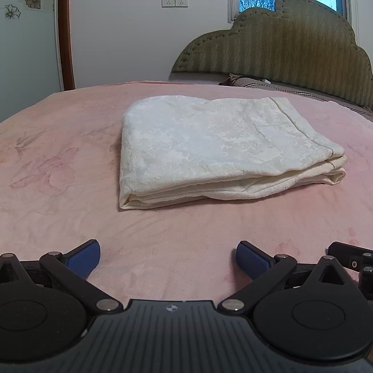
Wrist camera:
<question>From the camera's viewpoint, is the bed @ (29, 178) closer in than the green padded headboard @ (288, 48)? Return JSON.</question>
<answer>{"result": true}</answer>
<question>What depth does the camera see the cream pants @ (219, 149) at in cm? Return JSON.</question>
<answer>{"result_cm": 23.9}</answer>
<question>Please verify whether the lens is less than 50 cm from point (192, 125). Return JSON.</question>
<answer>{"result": true}</answer>
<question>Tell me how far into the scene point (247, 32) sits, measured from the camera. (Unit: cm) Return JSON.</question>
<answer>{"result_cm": 112.9}</answer>
